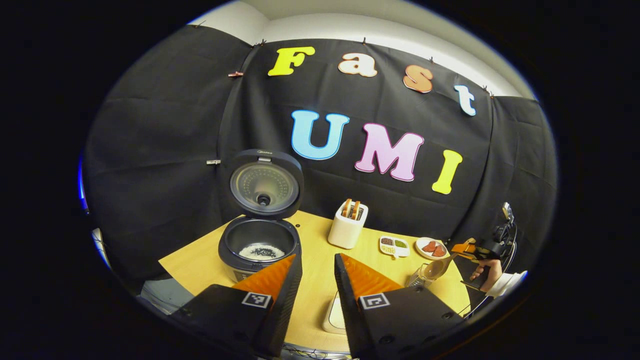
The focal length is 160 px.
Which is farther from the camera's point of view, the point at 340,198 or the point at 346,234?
the point at 340,198

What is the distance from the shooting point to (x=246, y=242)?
0.450 metres

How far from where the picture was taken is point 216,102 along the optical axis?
0.759 metres

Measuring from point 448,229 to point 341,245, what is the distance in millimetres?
842

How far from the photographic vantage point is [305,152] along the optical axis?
90.9 centimetres

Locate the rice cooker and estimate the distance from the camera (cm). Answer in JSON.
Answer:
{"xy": [260, 235], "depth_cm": 48.1}

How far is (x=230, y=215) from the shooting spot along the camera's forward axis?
3.319ft

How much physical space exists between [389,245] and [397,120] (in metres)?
0.744

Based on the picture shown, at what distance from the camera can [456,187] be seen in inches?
30.36

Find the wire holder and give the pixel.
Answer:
(419,276)

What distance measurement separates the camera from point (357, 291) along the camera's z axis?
75 mm

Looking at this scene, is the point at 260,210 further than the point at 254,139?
No

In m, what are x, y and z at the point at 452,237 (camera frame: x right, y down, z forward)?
(0.955, 0.461, 0.850)

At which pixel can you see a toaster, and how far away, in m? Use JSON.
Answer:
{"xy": [348, 224], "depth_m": 0.610}

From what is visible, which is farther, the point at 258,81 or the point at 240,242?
the point at 258,81

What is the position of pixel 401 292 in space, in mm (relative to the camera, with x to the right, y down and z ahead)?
(44, 70, 63)

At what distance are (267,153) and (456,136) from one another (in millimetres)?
1029

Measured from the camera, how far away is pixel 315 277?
0.444 metres

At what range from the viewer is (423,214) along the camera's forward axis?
0.860 metres

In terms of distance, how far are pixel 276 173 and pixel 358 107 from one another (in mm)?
671
